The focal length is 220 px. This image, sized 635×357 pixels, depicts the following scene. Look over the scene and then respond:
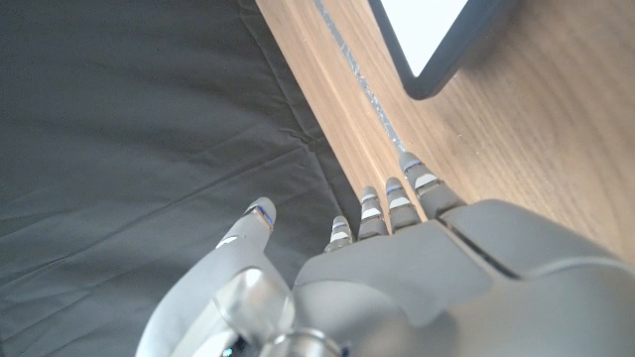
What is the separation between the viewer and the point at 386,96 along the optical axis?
29.2 centimetres

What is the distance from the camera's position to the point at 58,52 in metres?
0.559

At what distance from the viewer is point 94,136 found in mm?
531

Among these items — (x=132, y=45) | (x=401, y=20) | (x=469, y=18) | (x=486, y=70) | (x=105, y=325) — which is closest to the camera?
(x=469, y=18)

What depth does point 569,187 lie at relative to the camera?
156mm

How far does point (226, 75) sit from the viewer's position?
0.589m

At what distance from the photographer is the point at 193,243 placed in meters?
0.506

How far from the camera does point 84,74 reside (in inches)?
21.85

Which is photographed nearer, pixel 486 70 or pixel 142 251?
pixel 486 70

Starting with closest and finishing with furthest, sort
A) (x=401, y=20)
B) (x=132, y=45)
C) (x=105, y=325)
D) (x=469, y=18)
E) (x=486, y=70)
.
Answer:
1. (x=469, y=18)
2. (x=401, y=20)
3. (x=486, y=70)
4. (x=105, y=325)
5. (x=132, y=45)

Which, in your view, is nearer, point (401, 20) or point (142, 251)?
point (401, 20)

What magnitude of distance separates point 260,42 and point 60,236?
0.635 meters

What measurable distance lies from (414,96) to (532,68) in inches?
3.03

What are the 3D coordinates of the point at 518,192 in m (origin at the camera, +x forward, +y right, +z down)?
(0.189, 0.176, 0.007)

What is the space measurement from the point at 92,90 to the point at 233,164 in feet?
1.277

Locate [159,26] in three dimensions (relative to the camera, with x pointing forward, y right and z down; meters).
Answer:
(0.595, -0.413, -0.391)

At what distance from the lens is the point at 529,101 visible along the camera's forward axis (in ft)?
0.509

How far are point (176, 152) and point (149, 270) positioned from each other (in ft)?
0.833

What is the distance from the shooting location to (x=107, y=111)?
54.5 cm

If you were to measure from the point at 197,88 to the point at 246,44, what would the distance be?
0.575 ft

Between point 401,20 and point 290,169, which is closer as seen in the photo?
point 401,20

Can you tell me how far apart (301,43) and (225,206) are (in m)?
0.377

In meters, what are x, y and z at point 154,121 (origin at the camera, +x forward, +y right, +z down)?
(0.550, -0.395, -0.144)
